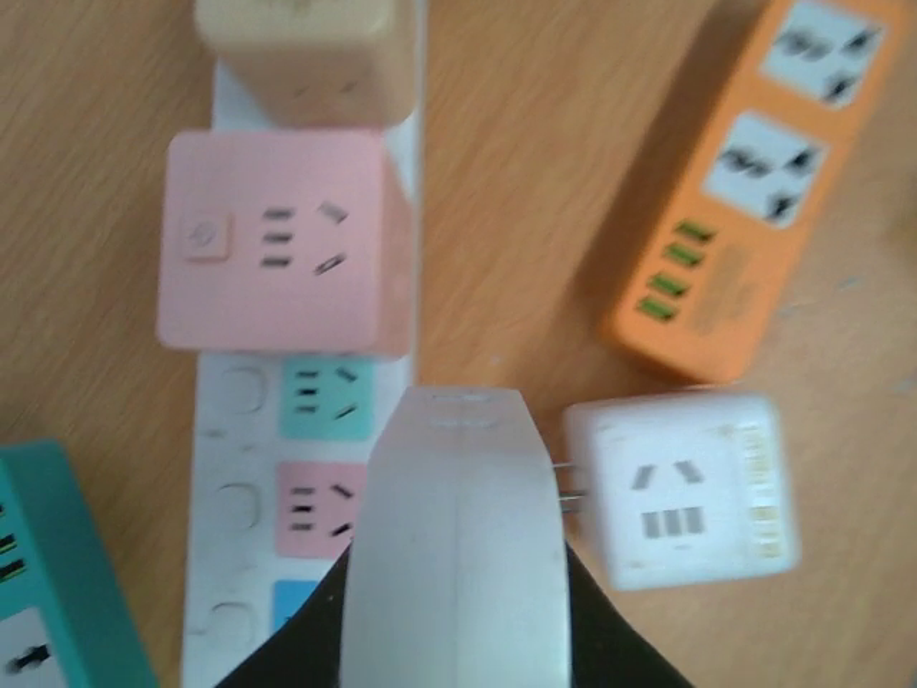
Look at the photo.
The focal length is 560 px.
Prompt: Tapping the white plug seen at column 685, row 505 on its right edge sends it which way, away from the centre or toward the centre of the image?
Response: toward the centre

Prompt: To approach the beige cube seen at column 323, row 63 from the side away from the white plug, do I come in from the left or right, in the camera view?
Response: left

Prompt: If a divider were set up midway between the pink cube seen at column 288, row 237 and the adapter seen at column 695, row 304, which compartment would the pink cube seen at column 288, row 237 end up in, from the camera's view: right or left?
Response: left

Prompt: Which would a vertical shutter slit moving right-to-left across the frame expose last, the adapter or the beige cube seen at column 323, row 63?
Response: the beige cube

